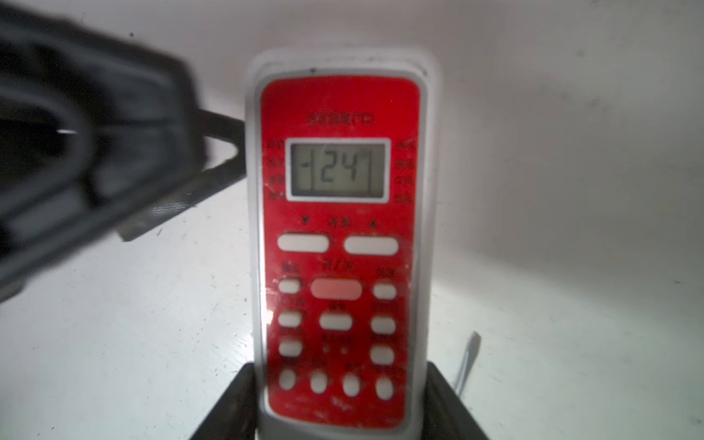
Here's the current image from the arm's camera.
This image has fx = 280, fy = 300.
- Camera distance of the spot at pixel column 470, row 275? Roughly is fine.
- 0.17 metres.
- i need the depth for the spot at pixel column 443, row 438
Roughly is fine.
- 0.07 metres.
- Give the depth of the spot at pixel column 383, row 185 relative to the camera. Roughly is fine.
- 0.07 metres.
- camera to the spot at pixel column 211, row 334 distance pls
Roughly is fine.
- 0.22 metres.
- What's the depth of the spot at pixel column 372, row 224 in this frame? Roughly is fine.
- 0.07 metres.
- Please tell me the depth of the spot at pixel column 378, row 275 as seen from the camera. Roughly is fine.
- 0.07 metres.
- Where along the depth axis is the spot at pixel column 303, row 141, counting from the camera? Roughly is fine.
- 0.07 metres.
